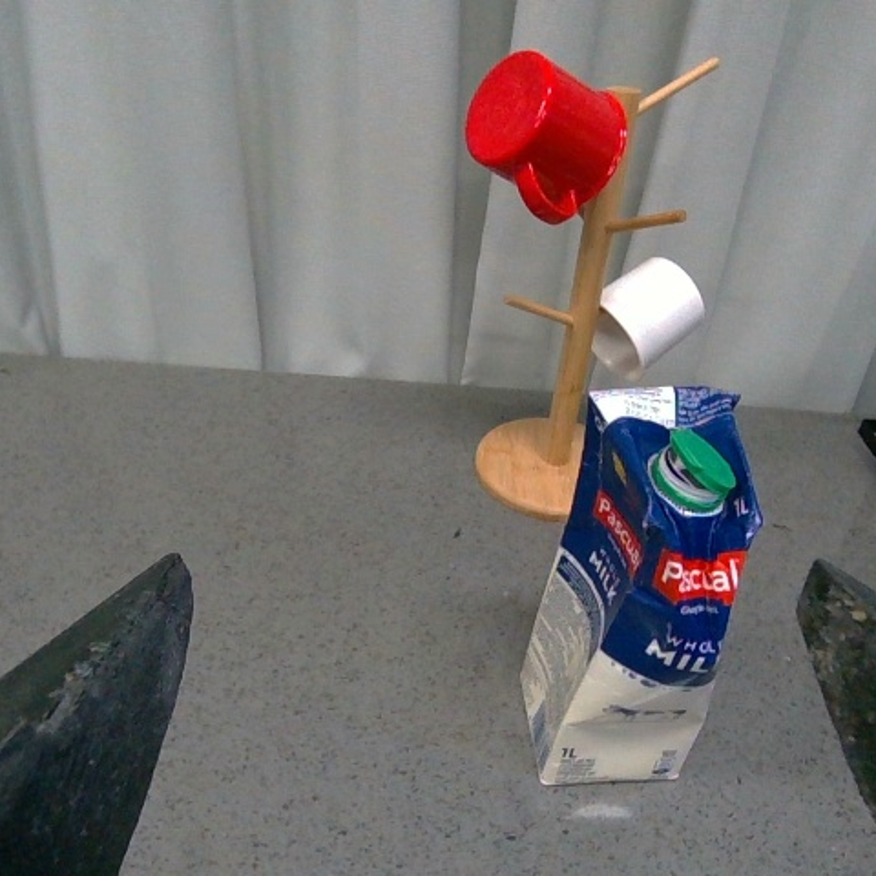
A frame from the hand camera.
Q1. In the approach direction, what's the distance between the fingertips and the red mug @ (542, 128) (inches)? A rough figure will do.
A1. 14 inches

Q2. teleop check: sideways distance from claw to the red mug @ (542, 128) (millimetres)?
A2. right 55 millimetres

